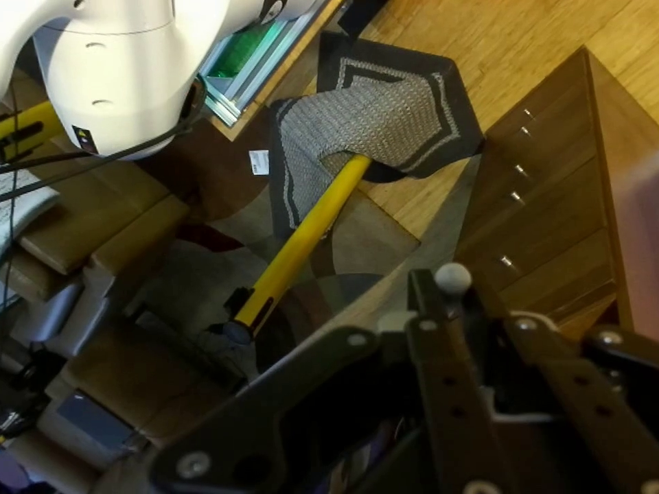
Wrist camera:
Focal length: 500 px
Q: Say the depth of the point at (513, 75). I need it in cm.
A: around 151.8 centimetres
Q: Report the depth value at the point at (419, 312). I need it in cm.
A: around 14.0 centimetres
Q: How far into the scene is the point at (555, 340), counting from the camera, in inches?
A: around 4.7 inches
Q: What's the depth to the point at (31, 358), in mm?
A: around 1971 millimetres
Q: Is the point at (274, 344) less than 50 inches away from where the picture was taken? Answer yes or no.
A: no
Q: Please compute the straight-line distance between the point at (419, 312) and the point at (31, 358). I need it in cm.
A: around 219.8 centimetres
